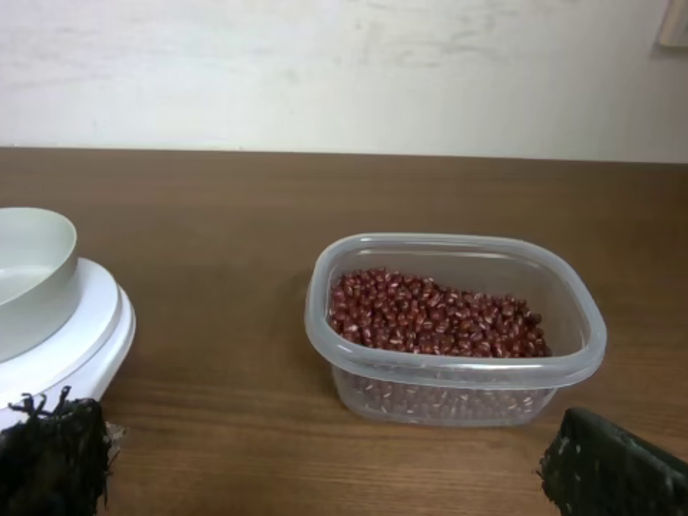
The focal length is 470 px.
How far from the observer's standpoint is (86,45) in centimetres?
55.0

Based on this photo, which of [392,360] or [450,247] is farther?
[450,247]

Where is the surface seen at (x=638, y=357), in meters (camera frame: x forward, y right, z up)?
(0.331, 0.209, -0.071)

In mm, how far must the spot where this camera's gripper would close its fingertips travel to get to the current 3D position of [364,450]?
190

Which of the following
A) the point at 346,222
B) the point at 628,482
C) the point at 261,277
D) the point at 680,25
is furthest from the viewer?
the point at 680,25

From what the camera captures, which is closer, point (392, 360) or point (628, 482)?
point (628, 482)

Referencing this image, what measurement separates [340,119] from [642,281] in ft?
1.245

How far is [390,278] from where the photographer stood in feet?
1.022

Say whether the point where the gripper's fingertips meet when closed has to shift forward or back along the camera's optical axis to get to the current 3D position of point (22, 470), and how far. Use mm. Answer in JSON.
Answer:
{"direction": "back", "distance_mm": 24}

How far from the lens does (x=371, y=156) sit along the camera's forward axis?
0.613 meters

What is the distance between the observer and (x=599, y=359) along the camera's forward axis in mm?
233

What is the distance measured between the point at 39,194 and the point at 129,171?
3.97 inches

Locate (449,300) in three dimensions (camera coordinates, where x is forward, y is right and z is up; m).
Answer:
(0.308, 0.069, -0.028)

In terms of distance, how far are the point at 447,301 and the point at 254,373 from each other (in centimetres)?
13.8

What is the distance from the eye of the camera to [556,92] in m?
0.566

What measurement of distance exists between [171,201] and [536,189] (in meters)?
0.415

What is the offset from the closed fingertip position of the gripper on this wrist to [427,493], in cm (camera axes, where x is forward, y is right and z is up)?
(15.4, 4.7, -9.1)

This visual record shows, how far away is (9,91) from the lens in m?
0.584

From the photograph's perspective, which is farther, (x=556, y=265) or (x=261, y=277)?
(x=261, y=277)

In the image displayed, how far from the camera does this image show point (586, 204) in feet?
1.699

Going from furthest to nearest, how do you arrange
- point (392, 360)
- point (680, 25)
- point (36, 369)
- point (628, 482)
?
point (680, 25), point (36, 369), point (392, 360), point (628, 482)

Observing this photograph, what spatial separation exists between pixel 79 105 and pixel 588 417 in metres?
0.677

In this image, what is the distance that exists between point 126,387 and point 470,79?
494 mm

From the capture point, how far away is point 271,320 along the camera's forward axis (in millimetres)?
357

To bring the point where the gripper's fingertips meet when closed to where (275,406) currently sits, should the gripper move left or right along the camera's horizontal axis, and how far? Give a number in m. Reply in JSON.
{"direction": "left", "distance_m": 0.041}

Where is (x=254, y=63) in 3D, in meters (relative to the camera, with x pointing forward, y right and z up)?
(0.557, -0.108, 0.234)

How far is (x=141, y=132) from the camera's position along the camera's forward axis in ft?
2.003
